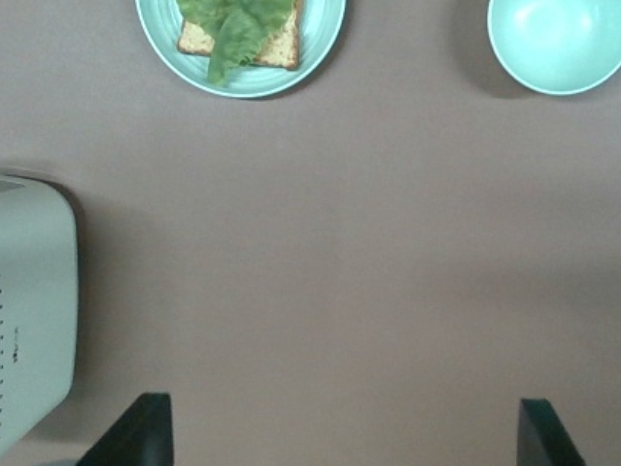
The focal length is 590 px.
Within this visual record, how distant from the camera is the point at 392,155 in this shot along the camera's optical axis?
588 mm

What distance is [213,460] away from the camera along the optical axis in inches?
26.89

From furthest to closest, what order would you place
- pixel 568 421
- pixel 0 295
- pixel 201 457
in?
pixel 201 457
pixel 568 421
pixel 0 295

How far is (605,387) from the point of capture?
60.5cm

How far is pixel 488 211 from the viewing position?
1.920 feet

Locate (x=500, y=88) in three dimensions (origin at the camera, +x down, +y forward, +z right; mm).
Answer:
(-143, 560, 188)

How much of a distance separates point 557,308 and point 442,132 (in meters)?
0.222

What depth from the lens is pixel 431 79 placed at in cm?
56.8

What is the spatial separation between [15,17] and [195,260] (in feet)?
0.978

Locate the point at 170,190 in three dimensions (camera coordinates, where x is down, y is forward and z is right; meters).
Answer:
(-0.045, 0.627, -0.142)

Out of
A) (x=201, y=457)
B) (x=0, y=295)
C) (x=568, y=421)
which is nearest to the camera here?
(x=0, y=295)

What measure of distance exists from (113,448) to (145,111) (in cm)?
52.7

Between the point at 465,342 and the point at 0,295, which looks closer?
the point at 0,295

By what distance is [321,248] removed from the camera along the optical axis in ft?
2.023

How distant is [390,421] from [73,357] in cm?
34.4

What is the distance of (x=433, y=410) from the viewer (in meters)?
0.636

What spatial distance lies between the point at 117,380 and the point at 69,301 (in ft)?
0.362

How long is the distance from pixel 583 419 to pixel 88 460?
61.7cm

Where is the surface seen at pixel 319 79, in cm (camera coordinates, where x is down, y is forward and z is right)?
(-15.3, 58.3, 1.0)

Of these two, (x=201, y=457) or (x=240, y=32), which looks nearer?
(x=240, y=32)

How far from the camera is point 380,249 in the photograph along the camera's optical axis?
23.95 inches

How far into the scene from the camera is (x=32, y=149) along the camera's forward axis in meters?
0.637

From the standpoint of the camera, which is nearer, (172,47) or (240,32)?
(240,32)
